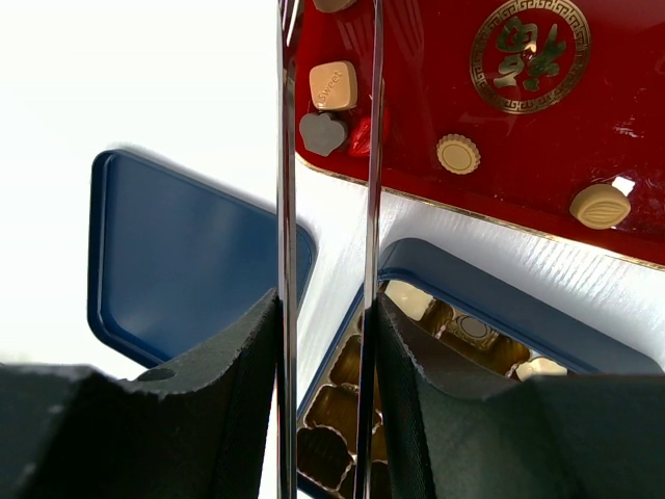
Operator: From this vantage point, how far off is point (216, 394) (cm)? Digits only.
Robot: 6.1
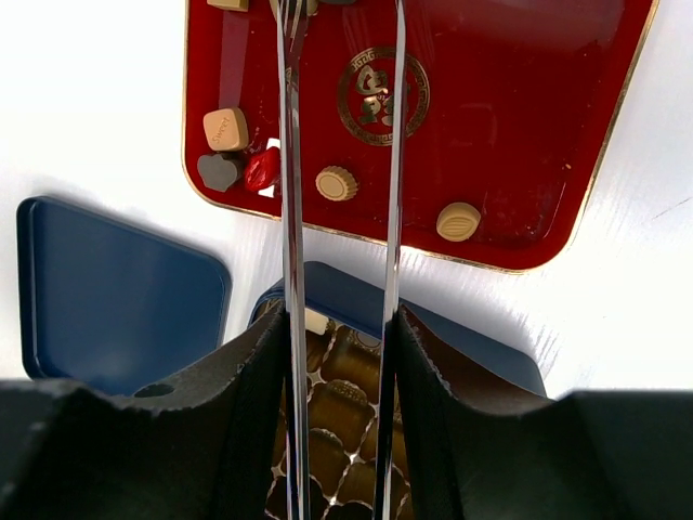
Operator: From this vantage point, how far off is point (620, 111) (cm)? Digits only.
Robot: 21.9
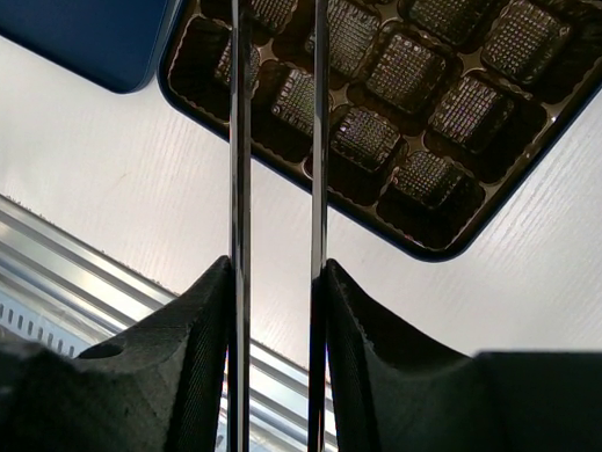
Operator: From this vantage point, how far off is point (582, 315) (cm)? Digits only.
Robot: 27.8
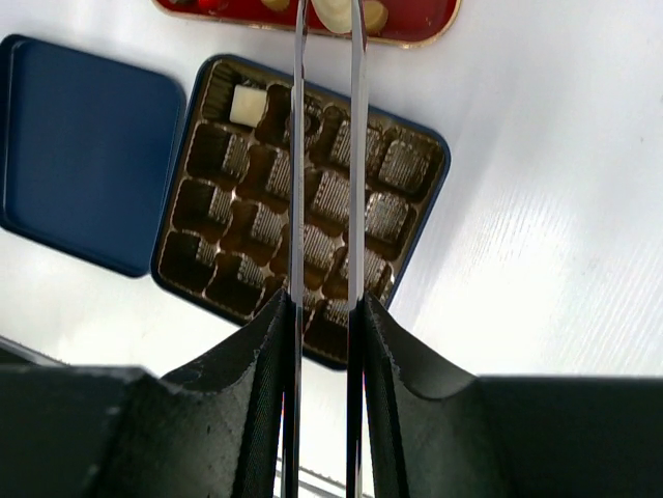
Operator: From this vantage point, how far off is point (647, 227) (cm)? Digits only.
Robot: 28.6
